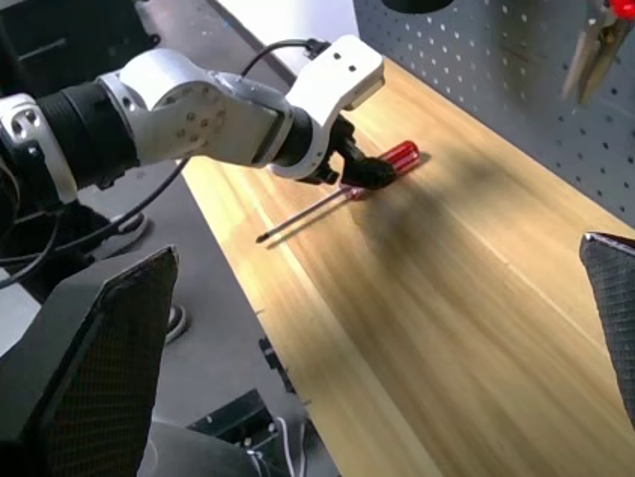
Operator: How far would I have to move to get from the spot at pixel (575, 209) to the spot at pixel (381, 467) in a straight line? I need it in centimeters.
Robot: 26.8 centimeters
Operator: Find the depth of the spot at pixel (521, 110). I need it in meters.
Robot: 0.537 meters
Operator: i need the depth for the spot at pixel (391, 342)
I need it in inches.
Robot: 17.7 inches
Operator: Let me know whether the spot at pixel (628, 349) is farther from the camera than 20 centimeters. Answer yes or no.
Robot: No
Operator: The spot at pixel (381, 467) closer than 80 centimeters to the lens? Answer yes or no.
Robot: Yes
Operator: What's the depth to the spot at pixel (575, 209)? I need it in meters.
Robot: 0.493 meters
